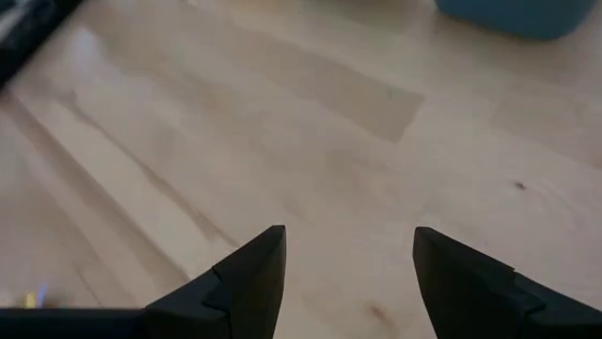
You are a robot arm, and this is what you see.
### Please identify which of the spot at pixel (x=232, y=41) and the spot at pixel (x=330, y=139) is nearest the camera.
the spot at pixel (x=330, y=139)

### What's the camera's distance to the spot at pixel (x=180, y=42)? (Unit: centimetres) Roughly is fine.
43 centimetres

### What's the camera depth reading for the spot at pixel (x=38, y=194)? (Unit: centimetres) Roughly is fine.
42 centimetres

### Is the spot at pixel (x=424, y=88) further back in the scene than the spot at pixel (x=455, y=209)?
yep

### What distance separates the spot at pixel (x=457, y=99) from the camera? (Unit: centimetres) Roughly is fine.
27 centimetres

